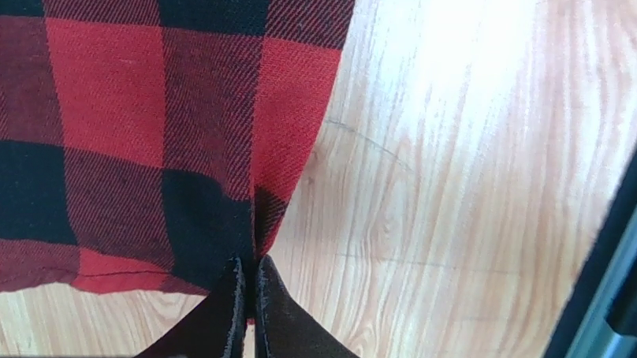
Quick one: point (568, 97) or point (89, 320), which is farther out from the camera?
point (89, 320)
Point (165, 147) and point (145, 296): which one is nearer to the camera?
point (165, 147)
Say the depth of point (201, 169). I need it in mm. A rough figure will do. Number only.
175
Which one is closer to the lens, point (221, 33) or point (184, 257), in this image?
point (221, 33)
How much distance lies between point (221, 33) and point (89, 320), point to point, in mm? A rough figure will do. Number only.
145
